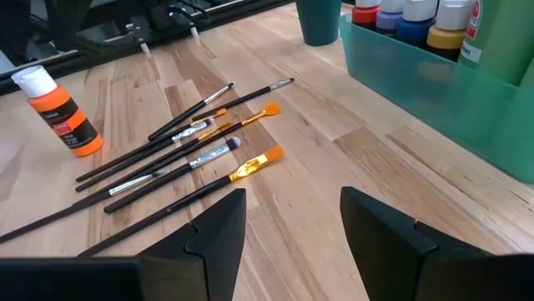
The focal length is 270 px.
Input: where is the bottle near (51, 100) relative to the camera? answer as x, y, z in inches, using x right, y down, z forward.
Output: (-8.8, -2.0, 10.6)
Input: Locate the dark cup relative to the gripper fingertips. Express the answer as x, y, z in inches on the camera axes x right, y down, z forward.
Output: (2.3, -8.7, 11.1)
